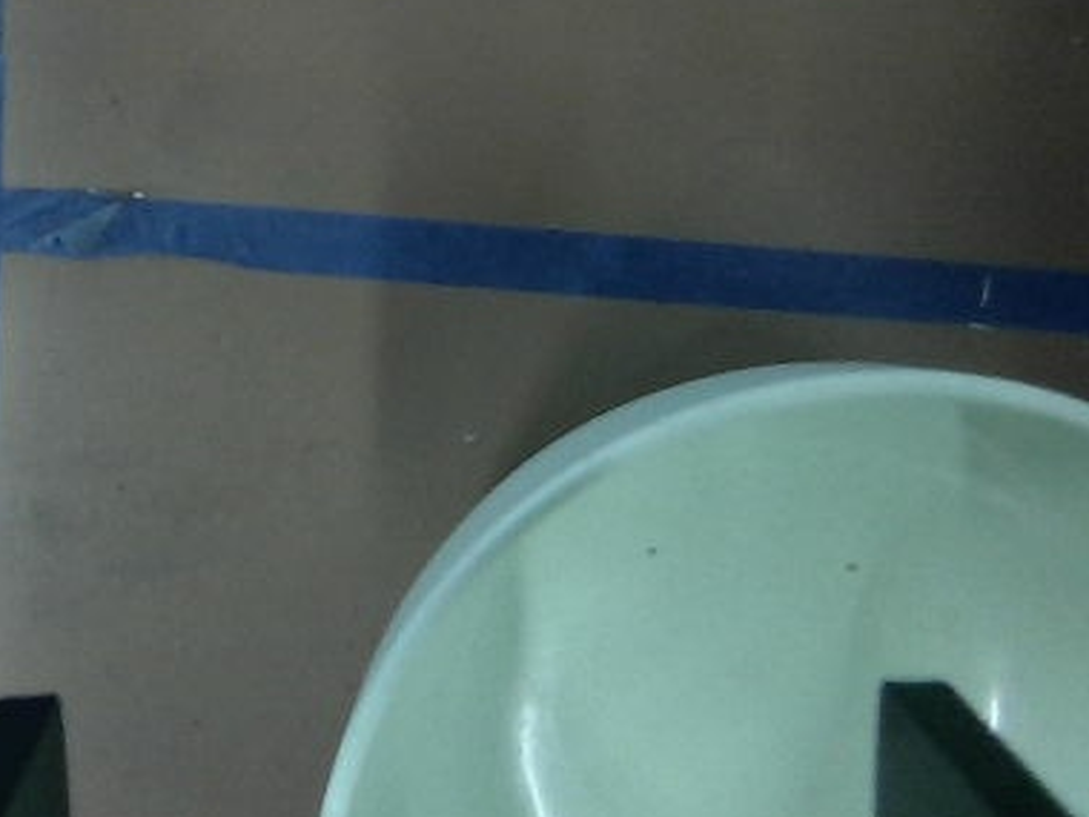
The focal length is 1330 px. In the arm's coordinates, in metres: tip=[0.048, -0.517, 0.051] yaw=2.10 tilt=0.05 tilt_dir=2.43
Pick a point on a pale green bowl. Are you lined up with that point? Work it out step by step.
Pale green bowl: at (608, 726)
Where the gripper would land: (436, 614)
Gap right in the image ≈ 0.029 m
Gap up in the image ≈ -0.027 m
Image right, in the arm's axes = (cos(yaw), sin(yaw)) = (cos(2.10), sin(2.10)) = (-0.505, 0.863)
Image up, in the arm's axes = (-sin(yaw), cos(yaw)) = (-0.863, -0.505)
Move = gap right * image right + gap up * image up = 0.029 * (-0.505, 0.863) + (-0.027) * (-0.863, -0.505) = (0.009, 0.039) m
Target = tip + move = (0.048, -0.517) + (0.009, 0.039) = (0.057, -0.478) m
Distance to move = sqrt(0.009^2 + 0.039^2) = 0.040 m
Lined up (within 0.02 m)? 0.040 >= 0.02, so no
